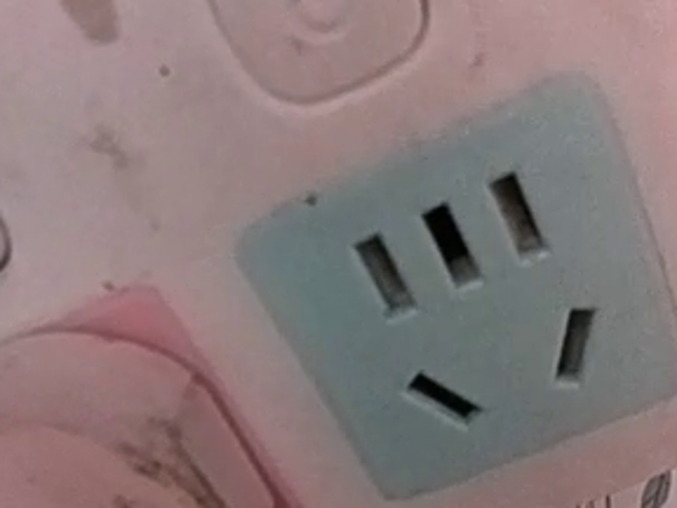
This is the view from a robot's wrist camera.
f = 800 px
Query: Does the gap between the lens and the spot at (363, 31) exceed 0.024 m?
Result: Yep
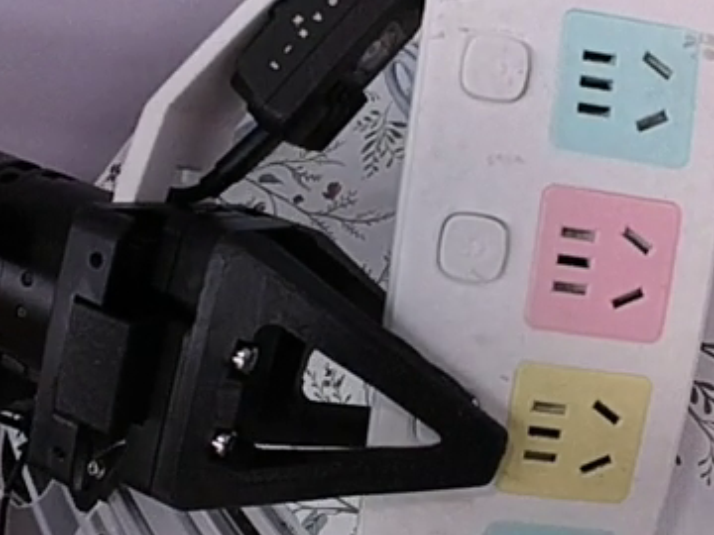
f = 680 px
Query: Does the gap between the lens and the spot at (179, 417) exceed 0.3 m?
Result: Nope
